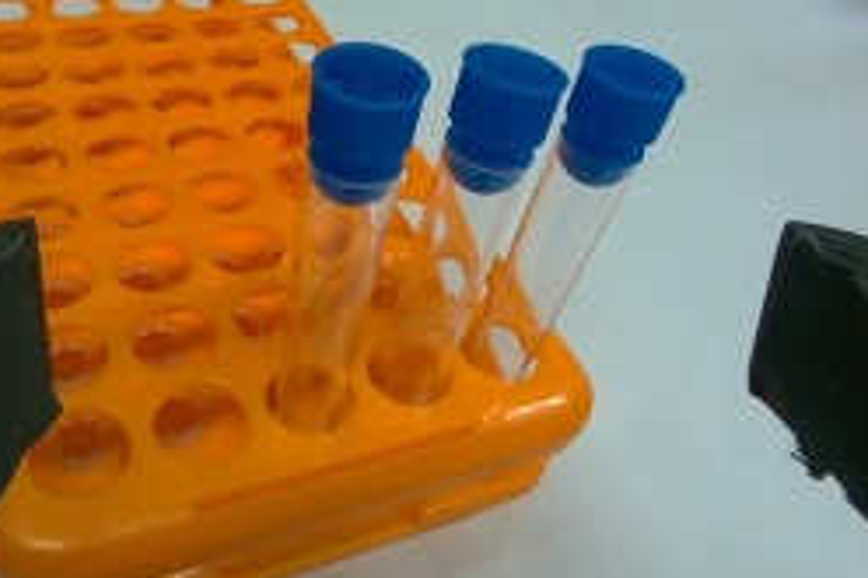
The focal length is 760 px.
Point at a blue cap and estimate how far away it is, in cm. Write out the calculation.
Position in the image: (631, 82)
Edge pixels: (591, 185), (643, 51)
Apparent size = sqrt((643 - 591)**2 + (185 - 51)**2) = 144 px
Physical size ~ 2.3 cm
Depth = focal length * physical size / apparent size = 760 * 2.3 / 144 = 12.1 cm
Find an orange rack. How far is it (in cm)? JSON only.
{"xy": [131, 57], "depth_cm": 24.6}
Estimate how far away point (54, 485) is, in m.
0.136
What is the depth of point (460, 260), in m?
0.136
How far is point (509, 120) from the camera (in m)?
0.113
